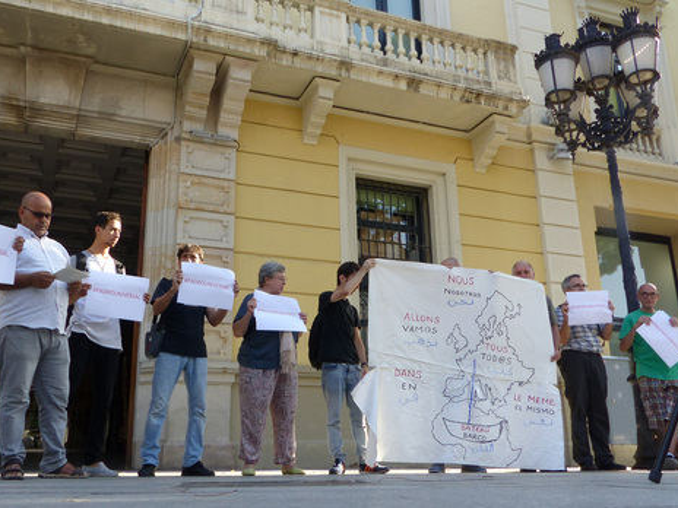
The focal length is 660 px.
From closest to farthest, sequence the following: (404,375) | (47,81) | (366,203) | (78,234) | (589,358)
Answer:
(404,375) < (589,358) < (47,81) < (366,203) < (78,234)

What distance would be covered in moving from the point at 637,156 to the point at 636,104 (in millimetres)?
4404

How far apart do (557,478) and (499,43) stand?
286 inches

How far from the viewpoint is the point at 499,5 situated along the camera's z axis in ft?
35.9

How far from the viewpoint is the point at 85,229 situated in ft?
46.4

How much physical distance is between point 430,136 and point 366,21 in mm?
1893

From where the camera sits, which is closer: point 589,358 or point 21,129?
point 589,358

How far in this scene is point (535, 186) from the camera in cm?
1016

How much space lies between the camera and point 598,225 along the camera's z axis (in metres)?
11.2

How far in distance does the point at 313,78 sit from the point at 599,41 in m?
3.41

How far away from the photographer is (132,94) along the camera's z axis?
8.16 metres

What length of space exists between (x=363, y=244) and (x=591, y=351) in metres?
3.69

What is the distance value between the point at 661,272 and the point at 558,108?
602cm

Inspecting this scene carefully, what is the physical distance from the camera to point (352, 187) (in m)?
9.14

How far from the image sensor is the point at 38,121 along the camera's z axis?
25.4 ft

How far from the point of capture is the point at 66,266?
4392 millimetres

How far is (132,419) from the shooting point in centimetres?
737

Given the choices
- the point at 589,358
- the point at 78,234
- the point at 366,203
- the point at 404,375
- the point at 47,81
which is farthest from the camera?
the point at 78,234

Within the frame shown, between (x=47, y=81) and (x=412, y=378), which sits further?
(x=47, y=81)

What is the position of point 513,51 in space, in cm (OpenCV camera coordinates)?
(258, -300, 988)

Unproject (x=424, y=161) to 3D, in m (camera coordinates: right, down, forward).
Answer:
(1.24, -1.35, 9.64)

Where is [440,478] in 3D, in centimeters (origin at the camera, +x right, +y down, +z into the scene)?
(63, 140, 413)

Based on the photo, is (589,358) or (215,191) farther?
(215,191)
